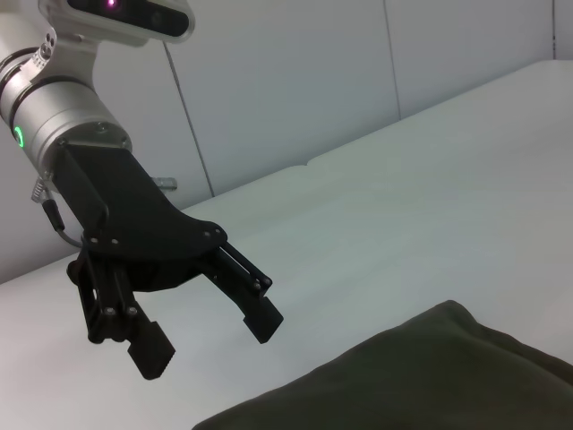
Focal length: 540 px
Question: How far is the surface at (481, 279) from me, looking through this camera in meters? Number only.
Answer: 0.499

Question: How far is the surface at (527, 141) beyond the surface at (329, 326) as seen from the camera in meters? Number only.
Answer: 0.275

Question: What's the depth to the shirt at (430, 377) in meters? Number only.
Answer: 0.404

